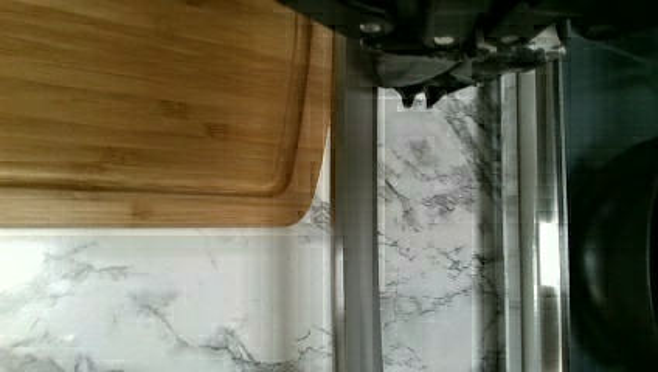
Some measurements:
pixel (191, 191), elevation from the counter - 18 mm
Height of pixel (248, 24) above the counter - 22 mm
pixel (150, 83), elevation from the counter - 21 mm
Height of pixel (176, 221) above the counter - 21 mm
